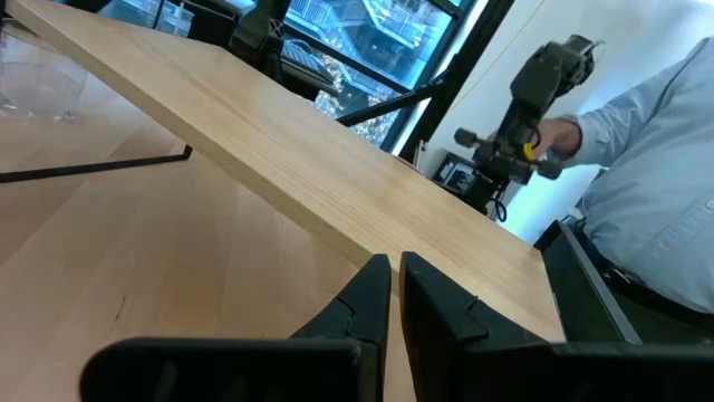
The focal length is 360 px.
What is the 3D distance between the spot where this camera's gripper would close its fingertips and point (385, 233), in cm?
9.3

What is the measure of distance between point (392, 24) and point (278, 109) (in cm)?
310.3

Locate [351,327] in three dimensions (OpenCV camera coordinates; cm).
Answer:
(-0.1, 2.1, 6.1)

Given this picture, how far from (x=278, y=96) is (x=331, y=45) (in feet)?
9.758

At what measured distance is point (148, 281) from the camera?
282mm

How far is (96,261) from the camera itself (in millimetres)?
273

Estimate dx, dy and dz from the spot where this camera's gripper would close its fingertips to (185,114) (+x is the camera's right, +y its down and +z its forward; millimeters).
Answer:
(-112, -72, 100)

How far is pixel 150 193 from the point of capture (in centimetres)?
36.9

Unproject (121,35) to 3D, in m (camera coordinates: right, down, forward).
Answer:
(-0.185, -0.131, 0.276)

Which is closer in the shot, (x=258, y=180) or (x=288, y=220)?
(x=258, y=180)

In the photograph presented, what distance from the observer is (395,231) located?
0.213 metres

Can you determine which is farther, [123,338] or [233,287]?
[233,287]

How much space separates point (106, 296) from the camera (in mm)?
254

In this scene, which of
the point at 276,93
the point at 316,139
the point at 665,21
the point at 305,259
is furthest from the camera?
the point at 665,21

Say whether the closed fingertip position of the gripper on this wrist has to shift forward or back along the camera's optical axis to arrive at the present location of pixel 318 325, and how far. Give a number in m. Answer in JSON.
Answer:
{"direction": "back", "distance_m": 0.047}

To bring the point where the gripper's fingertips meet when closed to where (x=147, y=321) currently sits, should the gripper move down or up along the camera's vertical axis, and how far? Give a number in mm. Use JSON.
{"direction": "down", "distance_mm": 64}

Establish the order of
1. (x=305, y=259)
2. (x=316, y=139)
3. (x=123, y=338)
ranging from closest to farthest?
(x=123, y=338) < (x=316, y=139) < (x=305, y=259)

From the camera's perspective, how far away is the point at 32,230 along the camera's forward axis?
0.877 ft

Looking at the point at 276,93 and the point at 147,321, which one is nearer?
the point at 147,321

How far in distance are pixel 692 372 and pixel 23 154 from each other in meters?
0.452

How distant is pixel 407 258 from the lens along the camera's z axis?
97 mm

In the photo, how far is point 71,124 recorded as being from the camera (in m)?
0.401

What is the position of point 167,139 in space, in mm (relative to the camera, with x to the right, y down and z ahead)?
(-256, -87, 478)

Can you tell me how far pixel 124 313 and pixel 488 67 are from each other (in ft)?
9.792

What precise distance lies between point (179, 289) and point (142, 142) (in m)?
0.243

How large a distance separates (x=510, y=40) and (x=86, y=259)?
303.2cm

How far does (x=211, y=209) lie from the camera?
1.310ft
